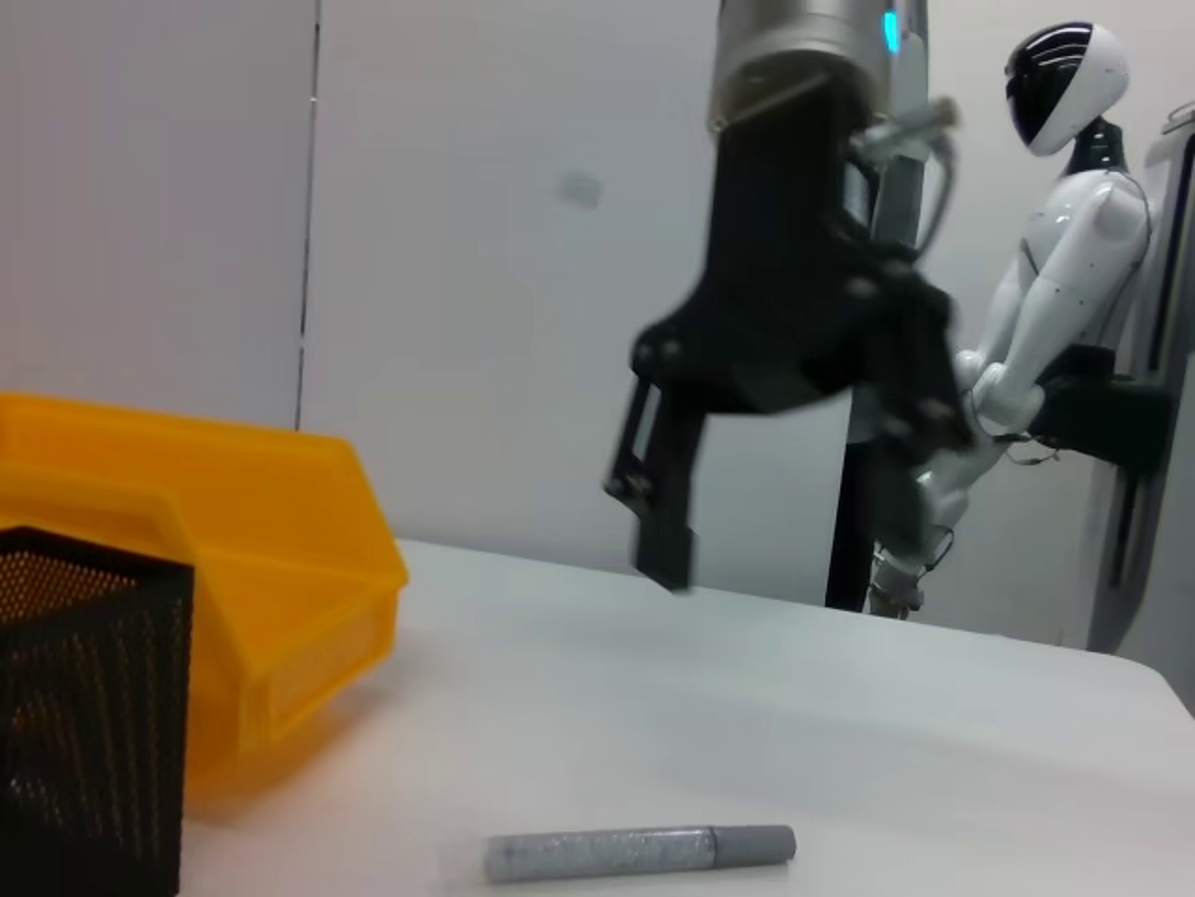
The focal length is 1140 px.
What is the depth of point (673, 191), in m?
0.781
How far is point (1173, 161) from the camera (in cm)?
180.7
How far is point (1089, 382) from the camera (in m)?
1.817
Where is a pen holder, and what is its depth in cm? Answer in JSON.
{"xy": [84, 711], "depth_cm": 31.3}
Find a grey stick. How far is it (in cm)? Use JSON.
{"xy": [639, 854], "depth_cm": 40.2}
